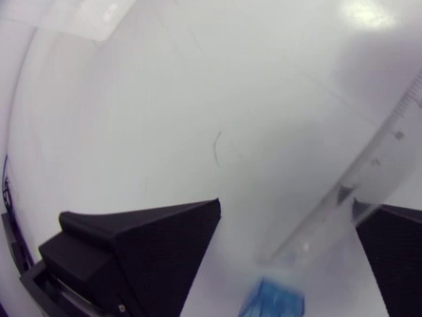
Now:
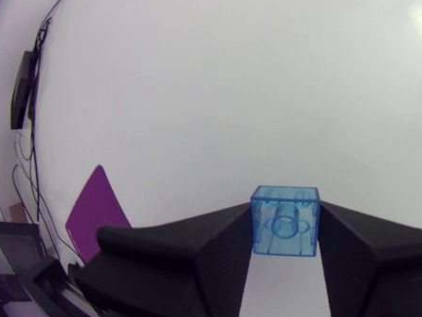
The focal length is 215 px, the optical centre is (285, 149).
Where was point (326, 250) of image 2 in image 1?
on the gripper
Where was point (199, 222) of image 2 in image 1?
on the gripper
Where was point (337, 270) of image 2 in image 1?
on the gripper
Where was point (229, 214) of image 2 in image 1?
on the gripper
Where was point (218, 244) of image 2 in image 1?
on the gripper
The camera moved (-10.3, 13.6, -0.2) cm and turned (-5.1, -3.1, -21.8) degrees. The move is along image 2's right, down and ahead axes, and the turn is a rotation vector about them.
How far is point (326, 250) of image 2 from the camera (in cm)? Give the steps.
Match in image 1: it moves with the camera, so can't triangulate
Depth ~ 8.1 cm
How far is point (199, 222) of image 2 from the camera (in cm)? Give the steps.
Match in image 1: it moves with the camera, so can't triangulate
Depth ~ 6.3 cm
